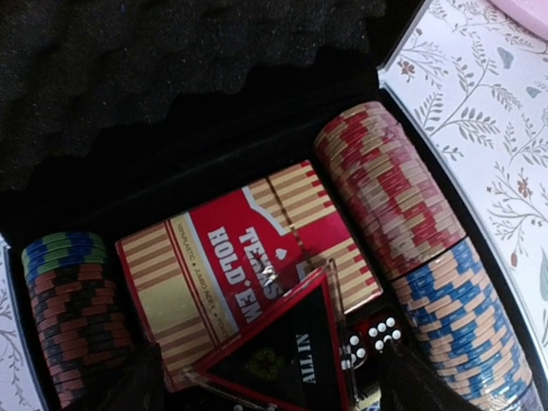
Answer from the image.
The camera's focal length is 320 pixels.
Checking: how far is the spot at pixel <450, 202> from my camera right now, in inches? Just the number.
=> 5.0
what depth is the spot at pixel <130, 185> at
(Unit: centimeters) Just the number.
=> 11.7
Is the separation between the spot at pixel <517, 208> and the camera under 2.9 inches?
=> No.
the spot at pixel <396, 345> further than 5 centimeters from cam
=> Yes.
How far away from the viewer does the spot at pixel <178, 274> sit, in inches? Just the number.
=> 4.7
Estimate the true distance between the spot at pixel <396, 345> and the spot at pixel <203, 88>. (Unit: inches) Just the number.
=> 4.6
